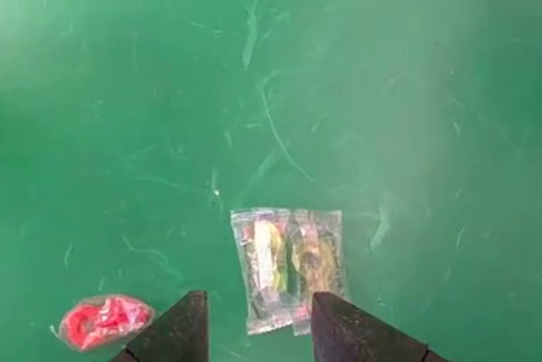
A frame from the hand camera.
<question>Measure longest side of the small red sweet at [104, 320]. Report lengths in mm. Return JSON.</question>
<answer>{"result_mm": 57}</answer>
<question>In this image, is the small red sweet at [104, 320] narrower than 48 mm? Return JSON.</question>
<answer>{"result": true}</answer>
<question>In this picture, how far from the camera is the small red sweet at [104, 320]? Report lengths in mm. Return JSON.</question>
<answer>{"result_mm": 286}</answer>
